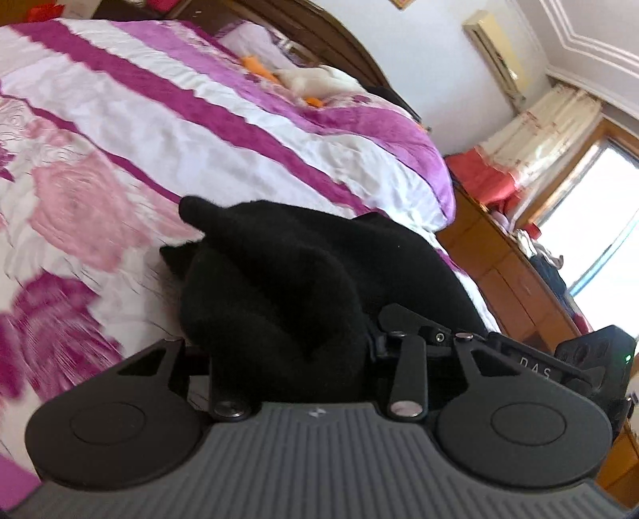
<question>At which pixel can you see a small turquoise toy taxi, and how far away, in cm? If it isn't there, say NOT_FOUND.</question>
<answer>NOT_FOUND</answer>
